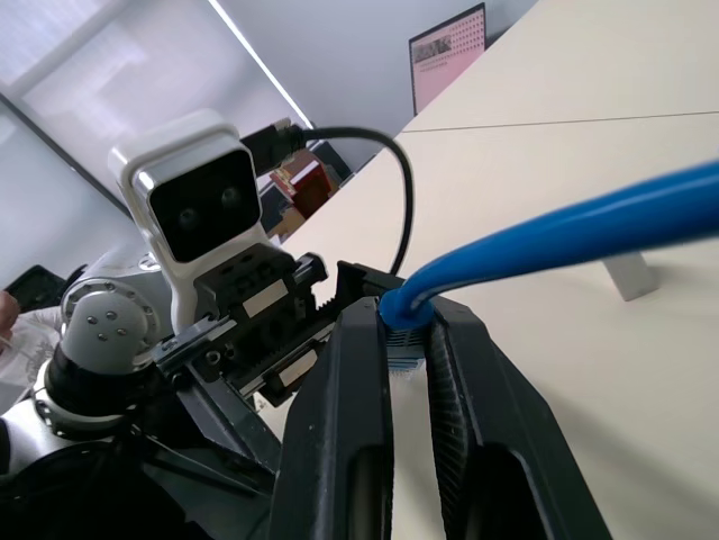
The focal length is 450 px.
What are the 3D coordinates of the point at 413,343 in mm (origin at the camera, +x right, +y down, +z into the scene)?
(12, 15, 90)

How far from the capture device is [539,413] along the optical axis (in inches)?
2.52

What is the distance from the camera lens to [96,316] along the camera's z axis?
0.772ft

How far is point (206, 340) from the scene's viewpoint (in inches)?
6.46

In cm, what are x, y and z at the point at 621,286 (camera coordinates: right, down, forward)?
(14.0, 0.8, 22.8)

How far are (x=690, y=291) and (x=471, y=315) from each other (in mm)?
197

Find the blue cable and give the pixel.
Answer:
(561, 232)

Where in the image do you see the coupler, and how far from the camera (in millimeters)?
[630,276], 223 millimeters

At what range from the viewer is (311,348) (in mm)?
183

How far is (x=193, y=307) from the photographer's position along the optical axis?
184mm

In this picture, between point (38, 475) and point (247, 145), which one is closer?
point (247, 145)

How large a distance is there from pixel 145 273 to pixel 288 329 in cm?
9.9

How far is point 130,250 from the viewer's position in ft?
0.80

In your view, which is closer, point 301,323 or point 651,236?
point 651,236

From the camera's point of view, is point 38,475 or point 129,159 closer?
point 129,159

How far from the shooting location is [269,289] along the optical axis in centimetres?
17.3

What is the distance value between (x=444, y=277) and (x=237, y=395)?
0.359 ft

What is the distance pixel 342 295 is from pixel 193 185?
0.08 metres

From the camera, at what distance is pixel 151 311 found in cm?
24.4
